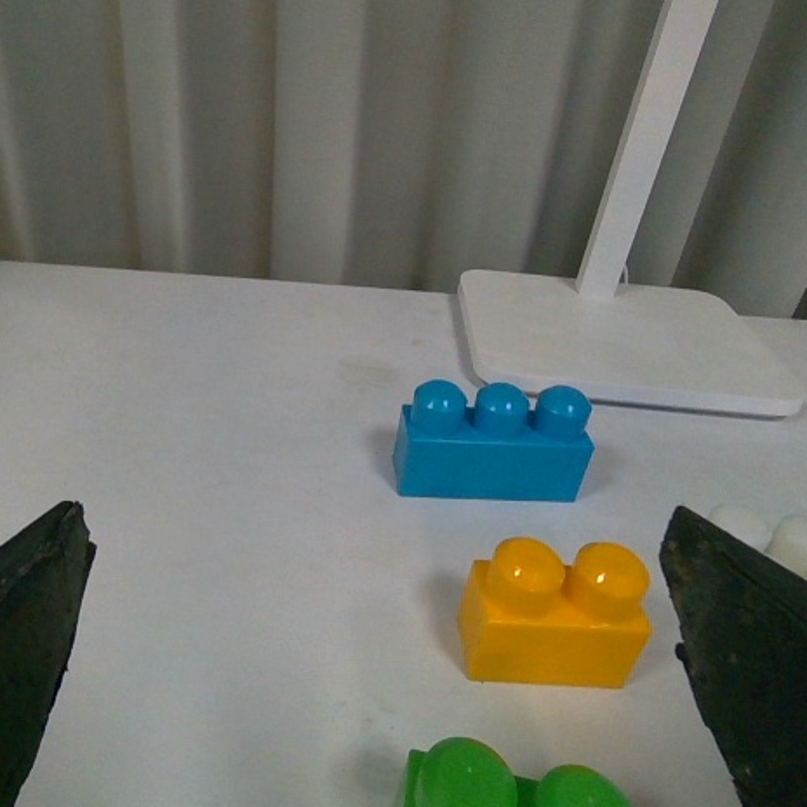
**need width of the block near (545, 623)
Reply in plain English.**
It measures about 6.8 cm.

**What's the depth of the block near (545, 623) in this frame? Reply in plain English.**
25.6 cm from the camera.

